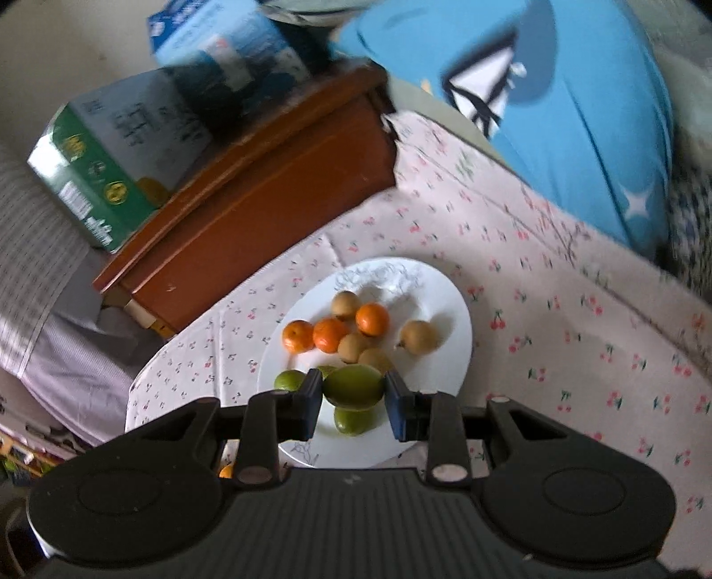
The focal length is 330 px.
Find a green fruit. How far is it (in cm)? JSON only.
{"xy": [354, 386], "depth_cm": 13.3}
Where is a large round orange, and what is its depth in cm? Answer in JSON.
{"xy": [329, 330], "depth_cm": 28.4}
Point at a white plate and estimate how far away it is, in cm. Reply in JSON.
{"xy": [411, 288], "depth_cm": 29.1}
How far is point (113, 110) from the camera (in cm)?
29.5
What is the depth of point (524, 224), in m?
0.218
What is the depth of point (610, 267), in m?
0.147
